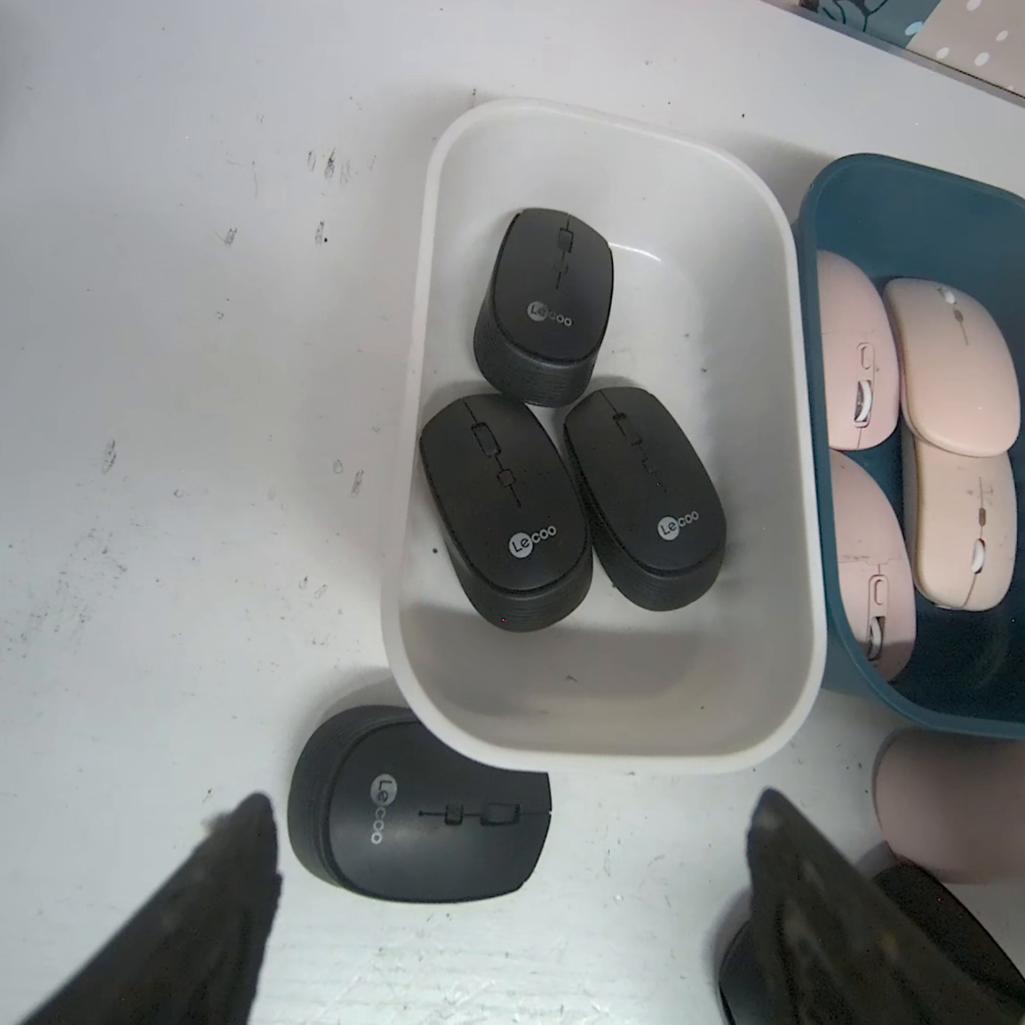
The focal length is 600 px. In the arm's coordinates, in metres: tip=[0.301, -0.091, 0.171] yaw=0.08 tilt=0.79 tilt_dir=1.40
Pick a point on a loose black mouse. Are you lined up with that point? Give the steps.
Loose black mouse: at (416, 814)
Where the gripper would land if it went straight down: (421, 735)
Error right in the picture: about -0.001 m
Error up in the picture: about -0.024 m
Picture right, in the arm's axes = (cos(yaw), sin(yaw)) = (cos(0.08), sin(0.08)) = (0.997, 0.080)
Picture up, in the arm's axes = (-sin(yaw), cos(yaw)) = (-0.080, 0.997)
Move = error right * picture right + error up * picture up = -0.001 * (0.997, 0.080) + (-0.024) * (-0.080, 0.997) = (0.001, -0.024) m
Target = tip + move = (0.301, -0.091) + (0.001, -0.024) = (0.302, -0.115) m
Length of the move = sqrt(0.001^2 + (-0.024)^2) = 0.024 m
Lined up (within 0.02 m)? 0.024 >= 0.02, so no
